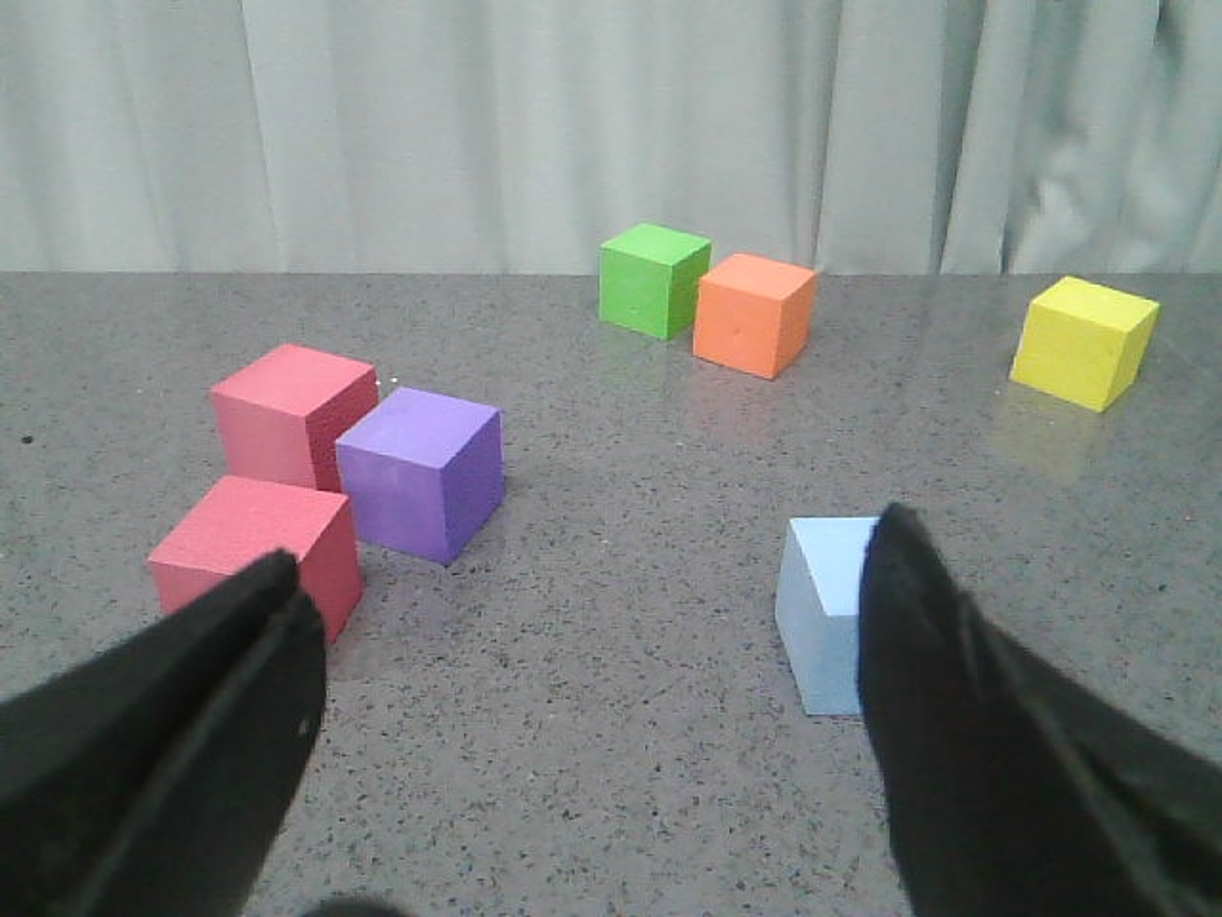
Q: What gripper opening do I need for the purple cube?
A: roughly 9.3 centimetres
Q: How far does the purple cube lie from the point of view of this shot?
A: roughly 44.2 centimetres
